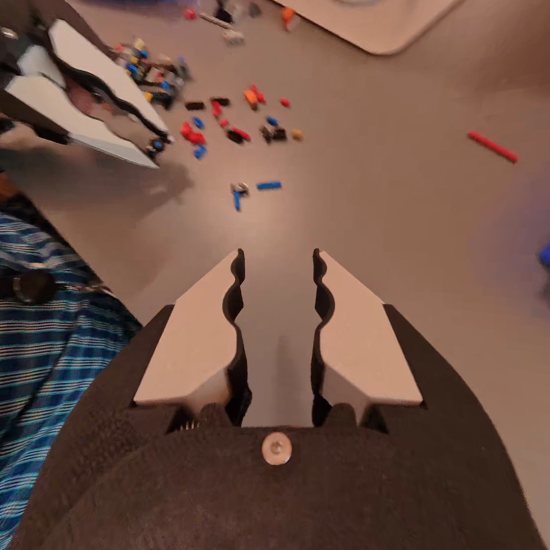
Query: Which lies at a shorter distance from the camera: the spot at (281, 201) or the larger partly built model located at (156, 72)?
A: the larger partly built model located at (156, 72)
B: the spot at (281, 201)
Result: B: the spot at (281, 201)
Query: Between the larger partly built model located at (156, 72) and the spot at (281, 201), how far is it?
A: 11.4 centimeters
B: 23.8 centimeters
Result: B: 23.8 centimeters
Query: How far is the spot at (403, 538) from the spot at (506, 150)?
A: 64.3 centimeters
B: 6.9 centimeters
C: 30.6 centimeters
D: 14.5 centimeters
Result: C: 30.6 centimeters
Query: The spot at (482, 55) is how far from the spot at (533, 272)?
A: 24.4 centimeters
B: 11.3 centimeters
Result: A: 24.4 centimeters
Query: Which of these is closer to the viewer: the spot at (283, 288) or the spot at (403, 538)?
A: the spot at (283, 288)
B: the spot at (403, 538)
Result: B: the spot at (403, 538)
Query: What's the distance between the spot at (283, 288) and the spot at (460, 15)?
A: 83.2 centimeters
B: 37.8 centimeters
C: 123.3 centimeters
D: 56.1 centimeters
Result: B: 37.8 centimeters
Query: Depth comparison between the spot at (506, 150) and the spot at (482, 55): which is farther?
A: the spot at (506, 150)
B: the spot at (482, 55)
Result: B: the spot at (482, 55)
